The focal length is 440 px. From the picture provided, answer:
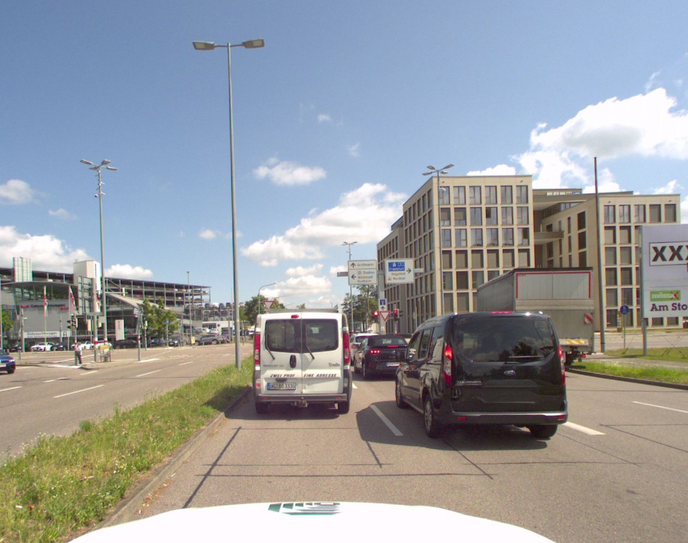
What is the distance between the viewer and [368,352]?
1455 cm

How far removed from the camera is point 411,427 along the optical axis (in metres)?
7.07

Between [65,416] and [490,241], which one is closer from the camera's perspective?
[65,416]

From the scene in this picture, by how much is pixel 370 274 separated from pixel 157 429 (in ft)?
88.4

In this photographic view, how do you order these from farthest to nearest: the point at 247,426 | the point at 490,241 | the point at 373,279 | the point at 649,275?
1. the point at 490,241
2. the point at 373,279
3. the point at 649,275
4. the point at 247,426

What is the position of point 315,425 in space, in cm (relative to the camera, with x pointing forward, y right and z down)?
(717, -51, 256)

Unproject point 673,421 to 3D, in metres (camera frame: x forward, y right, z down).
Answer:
(7.75, 5.44, 2.51)

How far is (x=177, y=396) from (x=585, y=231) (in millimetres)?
89674

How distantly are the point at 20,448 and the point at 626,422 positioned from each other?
9.35m

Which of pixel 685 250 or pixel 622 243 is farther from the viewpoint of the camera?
pixel 622 243

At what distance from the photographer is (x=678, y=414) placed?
835 cm

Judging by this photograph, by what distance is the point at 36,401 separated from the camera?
1046cm

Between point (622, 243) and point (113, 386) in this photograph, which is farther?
point (622, 243)

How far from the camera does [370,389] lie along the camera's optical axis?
1201cm

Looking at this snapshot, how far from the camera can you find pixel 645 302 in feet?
72.2

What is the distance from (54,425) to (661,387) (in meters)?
14.6

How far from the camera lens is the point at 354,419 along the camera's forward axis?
7.67 m

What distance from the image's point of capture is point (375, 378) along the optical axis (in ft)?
49.1

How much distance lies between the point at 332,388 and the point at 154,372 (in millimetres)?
14207

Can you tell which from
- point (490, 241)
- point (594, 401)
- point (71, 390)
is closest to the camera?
point (594, 401)

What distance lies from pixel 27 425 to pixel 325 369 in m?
5.49

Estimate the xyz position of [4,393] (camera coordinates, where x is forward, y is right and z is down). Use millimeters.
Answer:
(12693, -10942, 3800)

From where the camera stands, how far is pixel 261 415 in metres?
8.06
